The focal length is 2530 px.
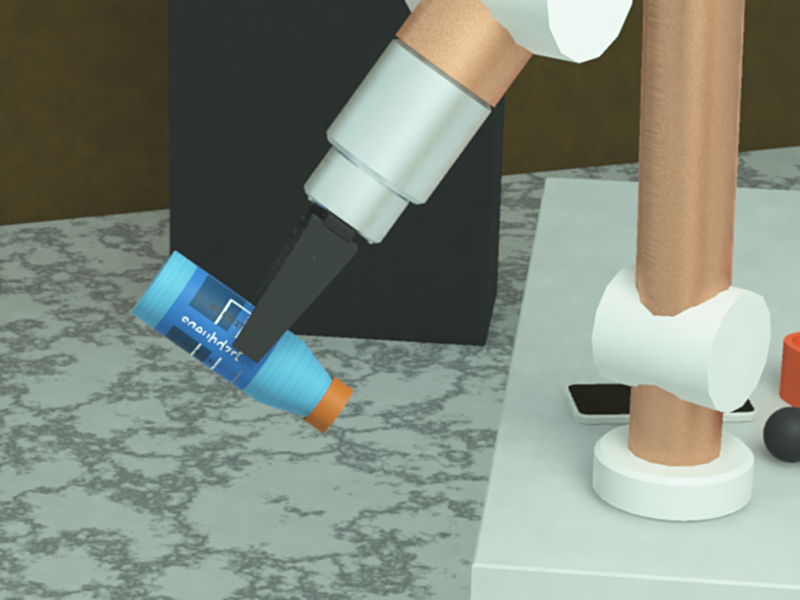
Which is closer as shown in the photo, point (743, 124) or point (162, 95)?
point (162, 95)

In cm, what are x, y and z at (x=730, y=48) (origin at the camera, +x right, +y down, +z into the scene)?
(22.5, -17.1, 171.6)

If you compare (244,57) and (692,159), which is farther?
(244,57)

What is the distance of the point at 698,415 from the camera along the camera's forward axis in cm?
180.8

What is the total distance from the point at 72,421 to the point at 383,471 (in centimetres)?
54.5

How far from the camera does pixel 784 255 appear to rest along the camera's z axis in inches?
94.21

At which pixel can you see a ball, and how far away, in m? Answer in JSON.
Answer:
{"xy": [783, 434], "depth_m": 1.898}

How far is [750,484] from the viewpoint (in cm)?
183.9

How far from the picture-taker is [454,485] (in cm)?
396.2

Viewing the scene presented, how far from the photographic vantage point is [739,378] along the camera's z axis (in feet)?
5.92

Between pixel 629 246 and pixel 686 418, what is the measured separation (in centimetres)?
61.5

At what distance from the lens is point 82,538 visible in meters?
3.75

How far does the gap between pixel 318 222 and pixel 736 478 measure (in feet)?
1.85

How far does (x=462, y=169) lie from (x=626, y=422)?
2.48 metres

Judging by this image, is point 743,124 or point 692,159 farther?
point 743,124

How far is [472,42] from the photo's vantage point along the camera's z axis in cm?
136.0

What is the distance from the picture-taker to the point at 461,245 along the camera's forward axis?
4.49 m

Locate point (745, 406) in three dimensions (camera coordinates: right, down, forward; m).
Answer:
(0.274, 0.085, 2.005)
